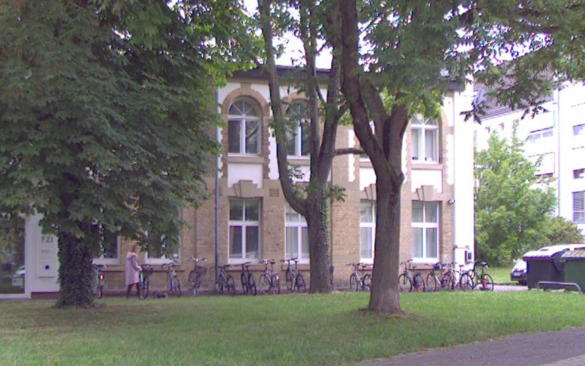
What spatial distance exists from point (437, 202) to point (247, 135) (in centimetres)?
804

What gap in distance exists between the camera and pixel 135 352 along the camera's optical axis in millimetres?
8881

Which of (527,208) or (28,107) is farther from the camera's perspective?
(527,208)

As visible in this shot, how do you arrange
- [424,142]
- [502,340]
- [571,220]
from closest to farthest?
[502,340] → [424,142] → [571,220]

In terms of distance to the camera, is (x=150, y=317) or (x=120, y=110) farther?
(x=150, y=317)

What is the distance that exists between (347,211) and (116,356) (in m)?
18.6

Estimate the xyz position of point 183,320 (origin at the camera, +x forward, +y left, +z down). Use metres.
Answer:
(12.42, 1.90, 2.30)

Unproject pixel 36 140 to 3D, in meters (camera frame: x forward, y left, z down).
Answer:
(10.15, 3.64, -0.59)

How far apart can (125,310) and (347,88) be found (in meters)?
7.41

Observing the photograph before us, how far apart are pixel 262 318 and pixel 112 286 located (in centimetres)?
1244

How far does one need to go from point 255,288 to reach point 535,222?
81.0ft

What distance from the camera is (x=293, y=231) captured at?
26.7 meters

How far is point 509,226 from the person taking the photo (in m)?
42.7

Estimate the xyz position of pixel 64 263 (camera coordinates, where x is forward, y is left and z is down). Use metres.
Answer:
(16.16, 5.21, 1.75)

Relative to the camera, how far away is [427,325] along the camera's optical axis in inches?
467

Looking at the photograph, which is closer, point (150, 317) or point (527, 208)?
point (150, 317)

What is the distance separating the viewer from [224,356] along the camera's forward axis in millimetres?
8698

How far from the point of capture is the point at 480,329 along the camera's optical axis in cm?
1142

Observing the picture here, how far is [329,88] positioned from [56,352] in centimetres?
517

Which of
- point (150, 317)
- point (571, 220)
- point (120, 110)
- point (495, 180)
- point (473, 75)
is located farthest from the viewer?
point (571, 220)

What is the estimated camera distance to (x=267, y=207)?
84.4ft

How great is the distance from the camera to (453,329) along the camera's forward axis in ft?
36.0

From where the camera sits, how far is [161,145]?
12.1 metres
